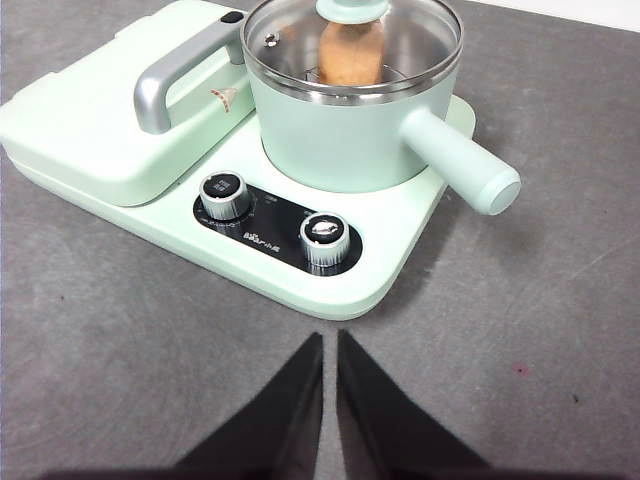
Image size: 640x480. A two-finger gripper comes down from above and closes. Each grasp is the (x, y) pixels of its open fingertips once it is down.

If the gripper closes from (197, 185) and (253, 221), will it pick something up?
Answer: Yes

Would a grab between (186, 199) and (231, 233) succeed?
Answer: No

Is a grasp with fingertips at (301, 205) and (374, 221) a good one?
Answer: No

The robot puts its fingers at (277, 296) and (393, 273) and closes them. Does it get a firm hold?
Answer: No

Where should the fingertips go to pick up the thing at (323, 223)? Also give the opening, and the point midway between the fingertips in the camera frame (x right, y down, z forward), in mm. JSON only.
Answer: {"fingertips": [[285, 245], [365, 242]], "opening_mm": 55, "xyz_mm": [-2, 4, 312]}

